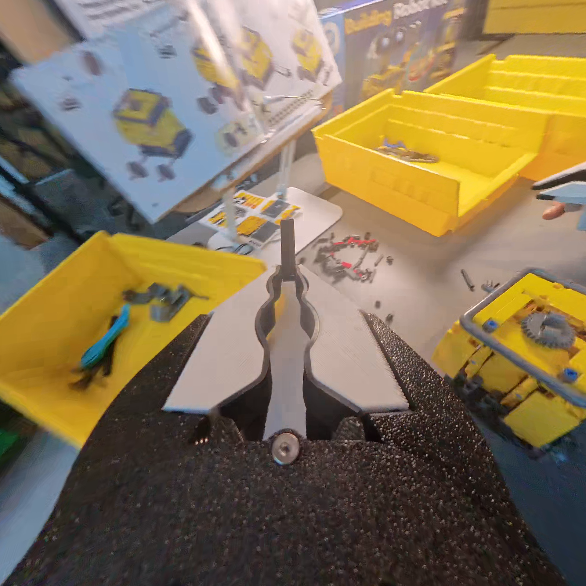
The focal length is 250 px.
Query: How far is pixel [536, 463] from where the picture was taken in cm? Format: JSON
Result: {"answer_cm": 21.4}
Query: Distance of pixel [457, 186] from the lens in cm? Format: JSON
Result: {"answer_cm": 30.0}
Query: Say the depth of pixel [515, 500]. In cm, please. Format: JSON
Result: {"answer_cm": 20.4}
Query: Estimate the distance between the camera and pixel [162, 41]. In cm, please. Format: JSON
Result: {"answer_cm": 21.6}
Query: Estimate how far pixel [162, 41] lies from pixel [104, 284] in the physical scene. In cm, please. Format: JSON
Result: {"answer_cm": 31.9}
Query: Pixel [578, 523] — depth in cm? Format: JSON
Result: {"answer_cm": 19.0}
Query: Camera distance of pixel [104, 284] in cm? Format: JSON
Result: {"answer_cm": 38.0}
Query: Checking: how far is pixel [63, 171] from my camera right now in cm? Format: JSON
Result: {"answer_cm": 280.1}
